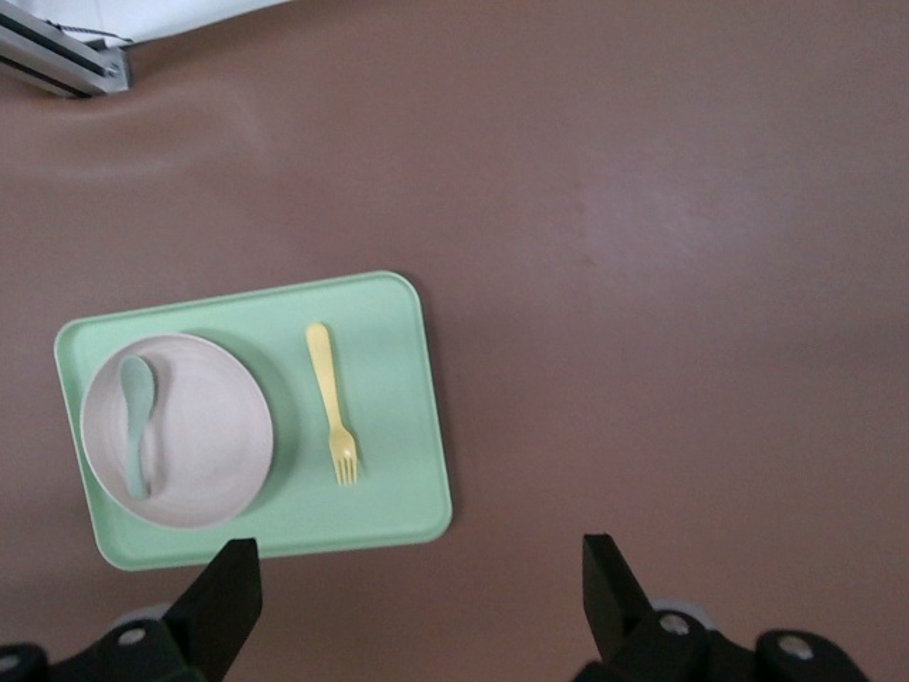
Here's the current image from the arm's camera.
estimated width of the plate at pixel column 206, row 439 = 190 mm
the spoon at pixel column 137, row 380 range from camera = 537 mm
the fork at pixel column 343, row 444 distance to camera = 537 mm
